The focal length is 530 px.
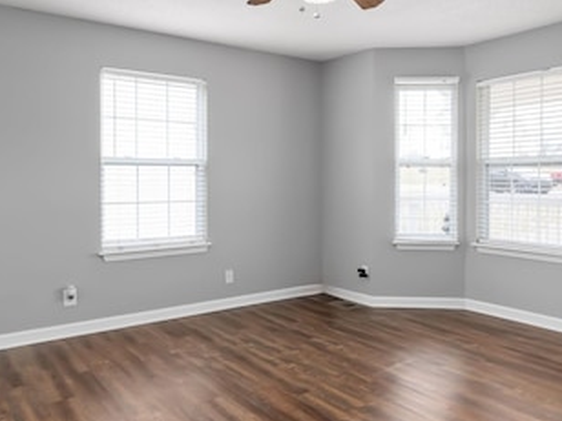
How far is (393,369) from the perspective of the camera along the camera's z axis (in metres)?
3.51

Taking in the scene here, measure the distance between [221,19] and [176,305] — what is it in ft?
8.39

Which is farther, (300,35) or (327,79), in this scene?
(327,79)

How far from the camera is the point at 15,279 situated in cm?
440

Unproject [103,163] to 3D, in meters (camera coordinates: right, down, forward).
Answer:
(-1.45, -0.41, 4.72)

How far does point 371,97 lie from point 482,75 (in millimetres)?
1080

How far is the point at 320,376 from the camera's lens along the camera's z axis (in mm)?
3460

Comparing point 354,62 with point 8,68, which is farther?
point 354,62

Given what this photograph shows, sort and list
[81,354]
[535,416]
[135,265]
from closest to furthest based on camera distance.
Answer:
[535,416]
[81,354]
[135,265]

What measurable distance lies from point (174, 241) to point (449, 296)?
2628 mm

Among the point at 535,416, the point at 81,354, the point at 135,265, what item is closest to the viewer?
the point at 535,416

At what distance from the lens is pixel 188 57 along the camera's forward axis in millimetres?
5047

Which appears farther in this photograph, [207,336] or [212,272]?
[212,272]

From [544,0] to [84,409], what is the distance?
3.94 meters

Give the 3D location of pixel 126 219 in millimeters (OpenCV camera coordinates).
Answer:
(-1298, 65, 4887)

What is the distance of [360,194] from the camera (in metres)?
5.32

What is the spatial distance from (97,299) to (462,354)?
9.74ft

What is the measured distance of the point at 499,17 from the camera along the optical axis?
13.0 ft

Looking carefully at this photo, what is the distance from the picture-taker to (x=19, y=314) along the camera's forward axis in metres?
4.42

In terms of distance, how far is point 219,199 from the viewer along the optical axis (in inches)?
209

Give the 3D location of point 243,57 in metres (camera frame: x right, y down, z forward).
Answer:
(-0.35, -1.53, 5.35)

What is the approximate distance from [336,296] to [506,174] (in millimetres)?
2179

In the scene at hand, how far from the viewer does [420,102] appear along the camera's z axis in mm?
5015
